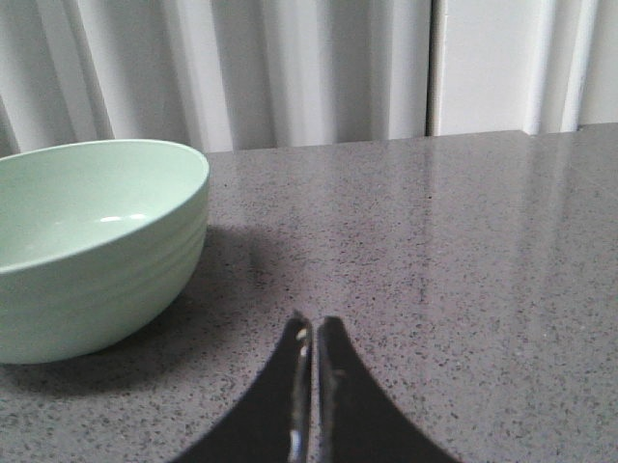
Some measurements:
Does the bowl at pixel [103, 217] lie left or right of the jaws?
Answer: left
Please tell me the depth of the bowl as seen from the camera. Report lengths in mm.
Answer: 383
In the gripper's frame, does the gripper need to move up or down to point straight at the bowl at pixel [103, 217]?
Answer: down
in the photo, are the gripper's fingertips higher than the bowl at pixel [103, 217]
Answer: no
